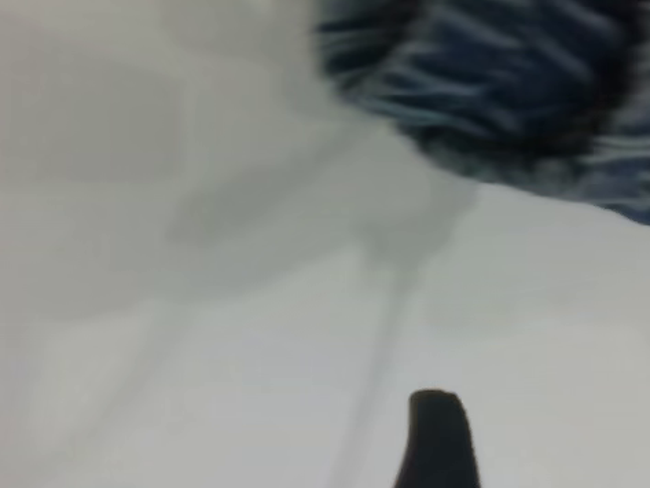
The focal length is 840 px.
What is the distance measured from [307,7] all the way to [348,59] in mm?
14

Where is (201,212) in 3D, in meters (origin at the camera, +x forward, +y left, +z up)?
(0.190, 0.028, 0.007)

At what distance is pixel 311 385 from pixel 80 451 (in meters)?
0.056

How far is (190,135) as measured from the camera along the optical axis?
185 millimetres

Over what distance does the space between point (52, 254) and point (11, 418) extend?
3.9 cm

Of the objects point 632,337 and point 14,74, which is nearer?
point 14,74

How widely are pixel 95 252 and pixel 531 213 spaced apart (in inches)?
4.26

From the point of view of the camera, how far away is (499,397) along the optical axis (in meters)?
0.229

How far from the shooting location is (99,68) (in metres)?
0.175

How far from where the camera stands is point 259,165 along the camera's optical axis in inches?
7.53

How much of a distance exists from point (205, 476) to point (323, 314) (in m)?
0.048

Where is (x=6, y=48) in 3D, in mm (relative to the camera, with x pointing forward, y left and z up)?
(169, 63, 38)

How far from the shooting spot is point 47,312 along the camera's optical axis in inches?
7.30

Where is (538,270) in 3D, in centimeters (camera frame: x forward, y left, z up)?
(22.2, -5.6, -0.7)

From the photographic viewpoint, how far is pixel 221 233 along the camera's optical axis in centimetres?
19.3

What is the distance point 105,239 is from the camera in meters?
0.185

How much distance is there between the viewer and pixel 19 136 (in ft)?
0.571

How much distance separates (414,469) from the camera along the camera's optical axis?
10.0 cm

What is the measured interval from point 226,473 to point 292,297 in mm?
47
